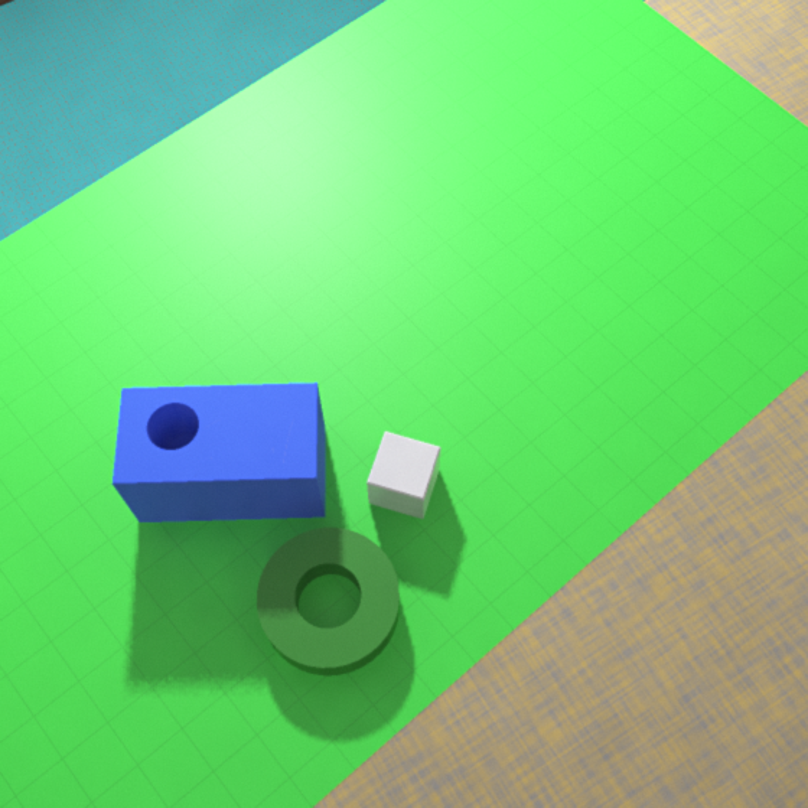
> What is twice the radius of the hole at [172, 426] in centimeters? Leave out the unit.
2.5
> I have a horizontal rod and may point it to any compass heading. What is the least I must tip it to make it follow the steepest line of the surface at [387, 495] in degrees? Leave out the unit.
89
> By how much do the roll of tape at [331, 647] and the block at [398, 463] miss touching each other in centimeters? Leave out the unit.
2.2
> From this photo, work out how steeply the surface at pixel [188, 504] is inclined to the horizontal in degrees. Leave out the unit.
90
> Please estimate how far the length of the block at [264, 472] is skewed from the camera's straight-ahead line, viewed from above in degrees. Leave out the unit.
89
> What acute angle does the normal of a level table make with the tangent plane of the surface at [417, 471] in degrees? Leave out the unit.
90
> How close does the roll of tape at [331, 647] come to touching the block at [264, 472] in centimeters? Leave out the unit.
1.2
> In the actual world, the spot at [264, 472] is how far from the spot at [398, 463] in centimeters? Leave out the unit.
6.9
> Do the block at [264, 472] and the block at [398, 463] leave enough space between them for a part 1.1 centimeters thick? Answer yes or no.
yes
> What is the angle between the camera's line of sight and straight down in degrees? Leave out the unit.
26
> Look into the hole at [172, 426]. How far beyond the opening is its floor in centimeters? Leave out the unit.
3.7
